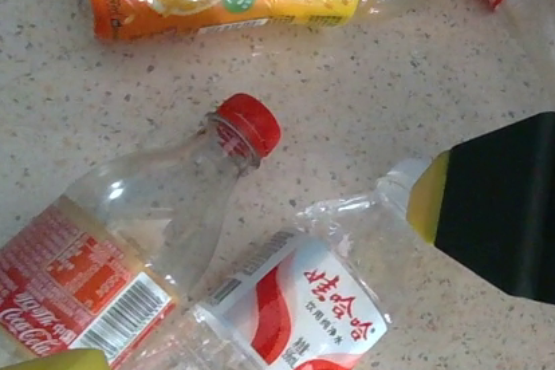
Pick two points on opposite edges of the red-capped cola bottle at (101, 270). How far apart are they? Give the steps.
True size ~ 5.6 cm
Edge pixels: (47, 208), (152, 328)
Apparent size = sqrt((152 - 47)**2 + (328 - 208)**2) = 159 px
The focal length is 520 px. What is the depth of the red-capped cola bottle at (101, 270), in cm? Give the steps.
Distance = focal length * true size / apparent size = 520 * 5.6 / 159 = 18.3 cm
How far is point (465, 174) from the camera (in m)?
0.179
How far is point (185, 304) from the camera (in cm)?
24.1
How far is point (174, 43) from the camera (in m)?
0.263
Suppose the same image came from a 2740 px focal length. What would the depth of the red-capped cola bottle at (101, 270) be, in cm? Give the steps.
Distance = focal length * true size / apparent size = 2740 * 5.6 / 159 = 96.5 cm
